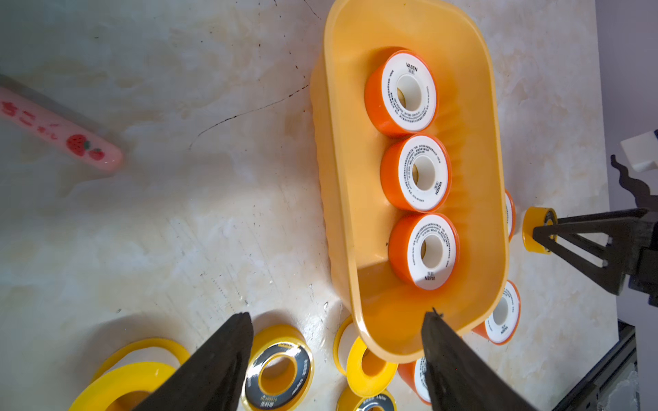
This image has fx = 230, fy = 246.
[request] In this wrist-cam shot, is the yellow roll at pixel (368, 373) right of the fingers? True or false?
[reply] true
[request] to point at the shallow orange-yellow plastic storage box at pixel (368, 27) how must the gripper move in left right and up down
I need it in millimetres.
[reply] 30 to the right; 119 up
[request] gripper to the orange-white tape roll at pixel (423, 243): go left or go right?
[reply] right
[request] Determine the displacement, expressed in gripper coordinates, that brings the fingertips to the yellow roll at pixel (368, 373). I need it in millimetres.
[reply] 32 to the right; 124 down; 49 forward
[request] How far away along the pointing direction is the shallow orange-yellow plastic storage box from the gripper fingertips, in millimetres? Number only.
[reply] 157
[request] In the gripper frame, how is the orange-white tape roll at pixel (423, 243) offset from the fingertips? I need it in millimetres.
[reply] 93 to the right; 53 down; 124 forward
